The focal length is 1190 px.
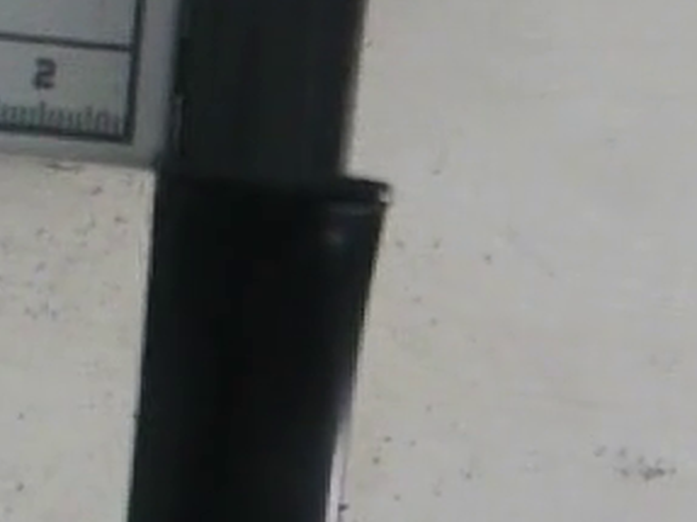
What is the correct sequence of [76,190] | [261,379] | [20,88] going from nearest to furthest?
[261,379]
[20,88]
[76,190]

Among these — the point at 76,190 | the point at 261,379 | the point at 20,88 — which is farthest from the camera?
the point at 76,190

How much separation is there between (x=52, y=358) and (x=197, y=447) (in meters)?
0.070

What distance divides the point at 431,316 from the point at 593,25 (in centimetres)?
4.4

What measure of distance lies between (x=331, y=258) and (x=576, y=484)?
86 millimetres

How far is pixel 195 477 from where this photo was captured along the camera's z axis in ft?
0.317

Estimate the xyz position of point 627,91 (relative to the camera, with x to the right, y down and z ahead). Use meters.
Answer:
(0.036, -0.022, 0.165)

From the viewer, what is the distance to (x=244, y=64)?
0.097 metres

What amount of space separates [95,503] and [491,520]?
55mm

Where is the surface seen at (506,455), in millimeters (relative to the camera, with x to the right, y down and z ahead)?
(22, 27, 167)

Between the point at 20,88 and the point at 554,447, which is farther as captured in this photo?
the point at 554,447

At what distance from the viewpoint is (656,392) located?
0.553ft

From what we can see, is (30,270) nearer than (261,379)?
No

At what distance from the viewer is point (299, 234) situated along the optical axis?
0.094 meters

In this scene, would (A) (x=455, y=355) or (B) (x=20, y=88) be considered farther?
(A) (x=455, y=355)

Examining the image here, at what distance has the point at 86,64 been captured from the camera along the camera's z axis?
0.398 ft

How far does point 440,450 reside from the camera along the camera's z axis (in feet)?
0.545

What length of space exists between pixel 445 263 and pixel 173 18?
0.058 metres

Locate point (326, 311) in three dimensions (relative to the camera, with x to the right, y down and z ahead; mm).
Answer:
(-2, 4, 96)

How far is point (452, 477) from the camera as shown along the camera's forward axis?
16.7 centimetres

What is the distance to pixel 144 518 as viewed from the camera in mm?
100

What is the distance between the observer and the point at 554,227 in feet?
0.544

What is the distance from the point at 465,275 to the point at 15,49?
0.071 meters
